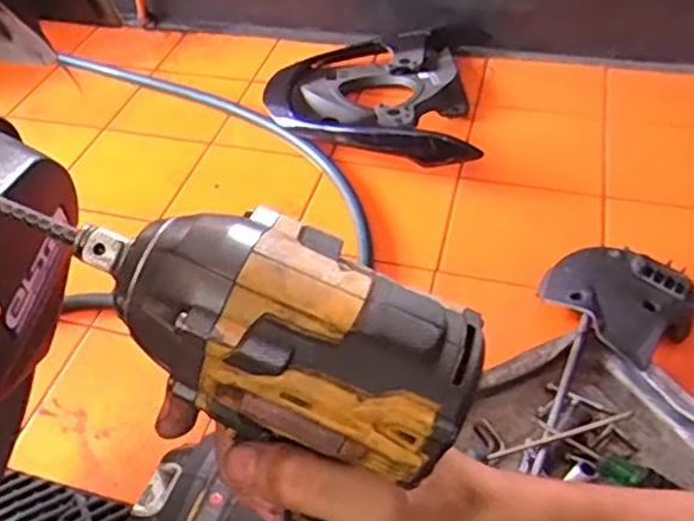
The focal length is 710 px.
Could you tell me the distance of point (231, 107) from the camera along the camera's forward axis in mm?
1165

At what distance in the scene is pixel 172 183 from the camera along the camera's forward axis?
107.9 cm

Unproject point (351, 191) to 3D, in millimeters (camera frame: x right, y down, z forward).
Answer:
(5, -99, 1021)

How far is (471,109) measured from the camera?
1163 millimetres

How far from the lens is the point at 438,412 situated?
206 millimetres

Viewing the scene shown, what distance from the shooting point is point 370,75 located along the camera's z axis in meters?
1.224

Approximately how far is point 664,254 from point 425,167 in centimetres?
33.2

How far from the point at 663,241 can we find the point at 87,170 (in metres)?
0.858

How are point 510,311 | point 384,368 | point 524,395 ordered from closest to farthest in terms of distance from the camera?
point 384,368, point 524,395, point 510,311

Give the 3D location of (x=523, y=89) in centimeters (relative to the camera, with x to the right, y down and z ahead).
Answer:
(30.3, -29.6, 126.1)

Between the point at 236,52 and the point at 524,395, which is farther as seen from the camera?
the point at 236,52

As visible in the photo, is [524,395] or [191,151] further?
[191,151]

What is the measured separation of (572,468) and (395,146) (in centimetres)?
52.1

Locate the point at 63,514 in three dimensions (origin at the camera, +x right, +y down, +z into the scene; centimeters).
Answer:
(-28.4, 25.5, 69.3)

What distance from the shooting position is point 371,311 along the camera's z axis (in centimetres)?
21.0

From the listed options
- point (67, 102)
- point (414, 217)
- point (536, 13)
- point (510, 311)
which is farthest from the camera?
point (536, 13)

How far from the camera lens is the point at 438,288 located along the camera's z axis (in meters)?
0.935

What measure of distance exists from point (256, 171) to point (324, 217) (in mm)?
163

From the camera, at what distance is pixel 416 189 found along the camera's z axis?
1.037 metres

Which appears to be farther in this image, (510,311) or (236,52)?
(236,52)

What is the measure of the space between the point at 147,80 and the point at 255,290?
1.130 m

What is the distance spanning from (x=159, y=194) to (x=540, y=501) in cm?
86.6

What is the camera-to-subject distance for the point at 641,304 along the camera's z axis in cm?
80.3
